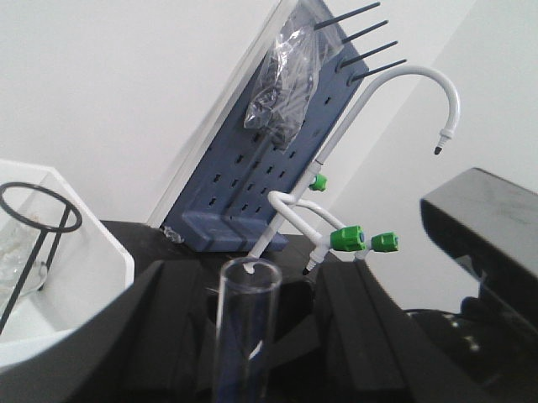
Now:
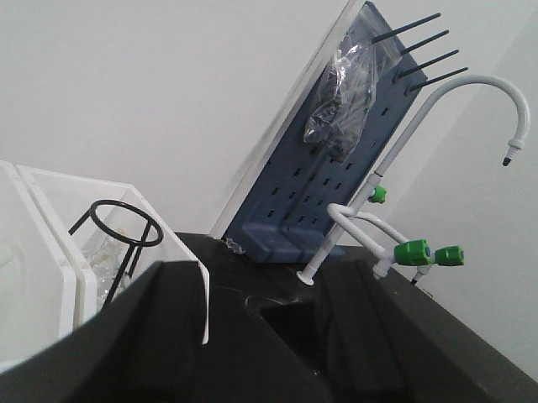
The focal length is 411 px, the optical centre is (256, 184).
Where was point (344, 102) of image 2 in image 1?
[285, 88]
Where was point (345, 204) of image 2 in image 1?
[288, 192]
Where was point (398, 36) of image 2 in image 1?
[339, 24]
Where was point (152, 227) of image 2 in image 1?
[71, 212]
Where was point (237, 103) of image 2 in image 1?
[174, 85]
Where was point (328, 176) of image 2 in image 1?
[271, 164]
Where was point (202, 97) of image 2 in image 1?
[134, 77]
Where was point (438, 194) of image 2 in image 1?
[378, 183]
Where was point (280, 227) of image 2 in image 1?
[222, 216]
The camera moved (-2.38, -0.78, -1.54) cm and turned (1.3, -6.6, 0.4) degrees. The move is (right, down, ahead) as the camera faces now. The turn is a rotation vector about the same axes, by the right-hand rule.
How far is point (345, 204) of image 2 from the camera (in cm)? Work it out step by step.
Same point in image 1: (288, 192)
Lens distortion: small
Corrected for the turn = (288, 192) rotated by (-1.3, 6.6, -0.4) degrees = (336, 201)
Parallax in x = 336 - 345 = -9 px, too small to triangulate
Depth by eye: about 115.9 cm
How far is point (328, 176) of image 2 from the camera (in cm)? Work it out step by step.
Same point in image 1: (271, 164)
Lens distortion: small
Corrected for the turn = (271, 164) rotated by (-1.3, 6.6, -0.4) degrees = (319, 173)
Parallax in x = 319 - 328 = -9 px, too small to triangulate
Depth by eye: about 100.4 cm
